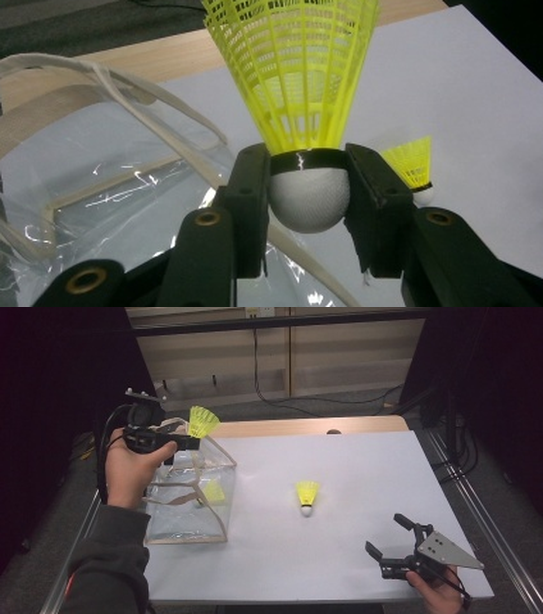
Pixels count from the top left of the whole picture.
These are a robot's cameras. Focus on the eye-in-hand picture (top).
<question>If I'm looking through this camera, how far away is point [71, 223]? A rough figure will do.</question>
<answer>316 mm</answer>
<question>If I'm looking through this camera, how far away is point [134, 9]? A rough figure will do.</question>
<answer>1396 mm</answer>
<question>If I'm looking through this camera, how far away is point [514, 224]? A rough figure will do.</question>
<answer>396 mm</answer>
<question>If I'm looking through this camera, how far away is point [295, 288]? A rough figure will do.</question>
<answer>324 mm</answer>
